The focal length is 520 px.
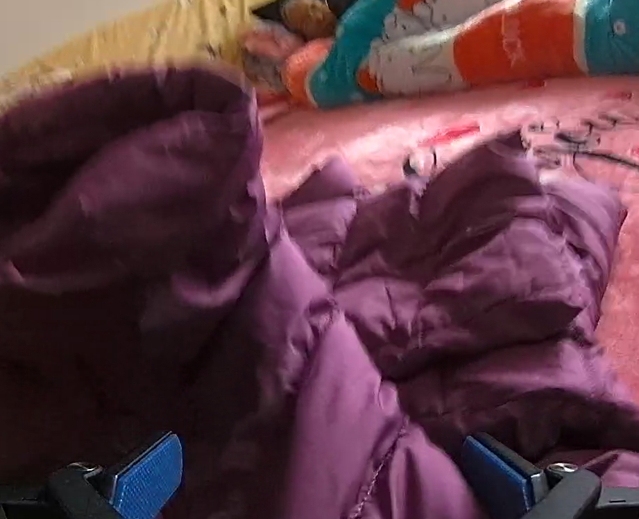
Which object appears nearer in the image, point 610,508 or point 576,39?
point 610,508

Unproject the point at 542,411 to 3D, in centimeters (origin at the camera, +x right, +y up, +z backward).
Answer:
(7.0, -4.6, -14.5)

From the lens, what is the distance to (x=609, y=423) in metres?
0.137

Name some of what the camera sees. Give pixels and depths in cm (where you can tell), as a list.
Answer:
- thin cable [594,154]
- rabbit-print quilt [560,23]: 70.3 cm
- jacket [421,265]

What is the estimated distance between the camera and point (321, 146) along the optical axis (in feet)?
2.541

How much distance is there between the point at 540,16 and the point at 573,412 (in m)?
0.787

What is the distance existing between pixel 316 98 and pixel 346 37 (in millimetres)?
158

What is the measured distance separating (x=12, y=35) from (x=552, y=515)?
2.003m

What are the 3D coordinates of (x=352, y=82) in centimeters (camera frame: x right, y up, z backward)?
(6.5, 37.7, -104.5)

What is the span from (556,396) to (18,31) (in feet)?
6.476

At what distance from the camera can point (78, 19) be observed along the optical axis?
157.8cm

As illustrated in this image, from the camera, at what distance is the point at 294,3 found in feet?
5.213

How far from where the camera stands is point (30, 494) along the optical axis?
82mm

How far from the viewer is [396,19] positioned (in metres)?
0.980

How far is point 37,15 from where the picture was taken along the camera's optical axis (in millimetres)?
1505

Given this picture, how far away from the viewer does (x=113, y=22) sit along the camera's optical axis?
1.621 meters
